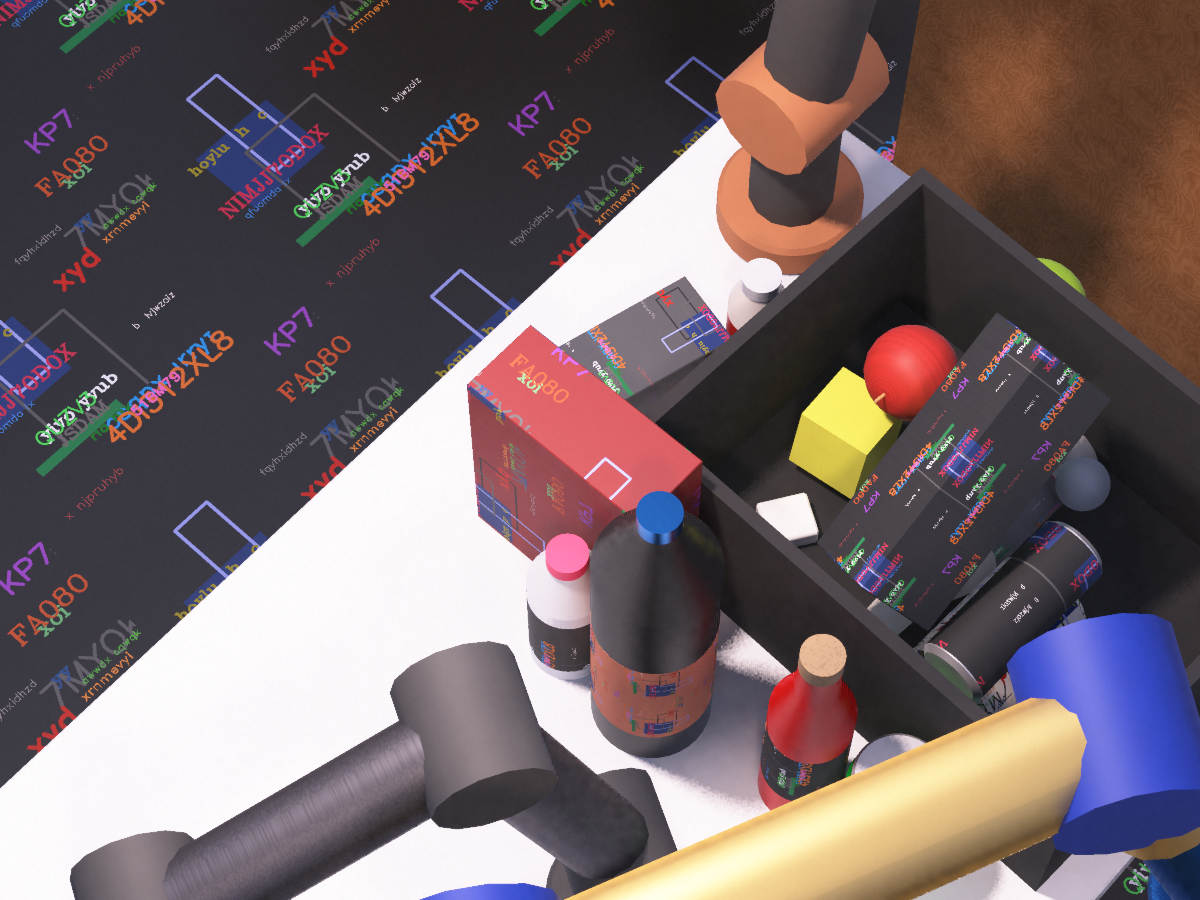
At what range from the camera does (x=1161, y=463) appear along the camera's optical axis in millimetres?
2010

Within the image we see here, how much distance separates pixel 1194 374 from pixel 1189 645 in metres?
0.603

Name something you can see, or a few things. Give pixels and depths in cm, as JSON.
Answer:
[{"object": "charger", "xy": [791, 518], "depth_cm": 204.0}, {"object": "block", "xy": [843, 434], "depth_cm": 201.1}]

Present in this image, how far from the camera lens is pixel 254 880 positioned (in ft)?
5.051

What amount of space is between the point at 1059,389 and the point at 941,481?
100 millimetres

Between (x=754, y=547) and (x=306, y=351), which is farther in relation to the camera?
(x=306, y=351)

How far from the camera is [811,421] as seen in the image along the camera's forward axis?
2016 mm

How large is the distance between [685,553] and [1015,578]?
10.78 inches

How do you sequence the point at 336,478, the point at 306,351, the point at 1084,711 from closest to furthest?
the point at 1084,711 < the point at 336,478 < the point at 306,351

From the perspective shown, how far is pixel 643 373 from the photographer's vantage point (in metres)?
2.033

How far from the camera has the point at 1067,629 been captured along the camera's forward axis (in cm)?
140.2

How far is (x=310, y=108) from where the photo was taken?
3027 millimetres

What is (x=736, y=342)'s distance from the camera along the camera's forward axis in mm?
1938

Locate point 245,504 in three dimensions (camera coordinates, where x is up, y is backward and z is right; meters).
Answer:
(-0.056, -2.802, -0.362)

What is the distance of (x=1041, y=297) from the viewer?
1.981 m

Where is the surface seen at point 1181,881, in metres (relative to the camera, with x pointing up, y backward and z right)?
(-0.231, -1.470, 0.311)

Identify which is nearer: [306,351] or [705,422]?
[705,422]

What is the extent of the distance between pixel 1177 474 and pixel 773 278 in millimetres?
328
